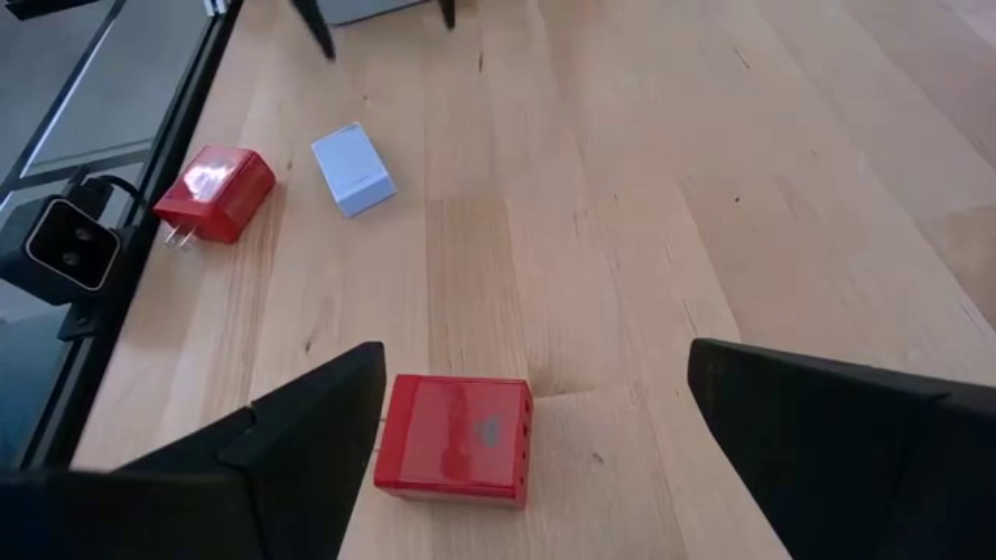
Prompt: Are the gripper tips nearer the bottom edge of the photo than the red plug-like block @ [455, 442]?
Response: No.

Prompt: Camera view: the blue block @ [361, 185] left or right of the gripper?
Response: Aligning the TCP with the blue block @ [361, 185] requires a shift to the left.

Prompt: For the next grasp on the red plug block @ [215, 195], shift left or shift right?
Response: To reach the red plug block @ [215, 195], the hand has to go left.

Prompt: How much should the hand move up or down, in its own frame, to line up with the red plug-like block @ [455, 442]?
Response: In the end effector's frame, the vertical correction needed to align with the red plug-like block @ [455, 442] is 6.9 cm down.

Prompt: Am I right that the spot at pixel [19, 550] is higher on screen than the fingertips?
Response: No.

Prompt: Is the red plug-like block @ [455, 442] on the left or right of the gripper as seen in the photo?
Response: The lateral correction needed for the red plug-like block @ [455, 442] is to the left.

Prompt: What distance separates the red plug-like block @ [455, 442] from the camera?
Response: The z-distance from the camera to the red plug-like block @ [455, 442] is 19.1 cm.

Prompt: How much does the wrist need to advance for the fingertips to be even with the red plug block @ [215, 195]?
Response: In the gripper's forward direction, the gap from the tips to the red plug block @ [215, 195] measures 20.1 cm.

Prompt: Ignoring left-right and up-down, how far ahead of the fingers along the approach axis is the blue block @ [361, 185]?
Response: Ignoring sideways offset, the blue block @ [361, 185] is ahead of the fingertips along the tool axis by 20.0 cm.

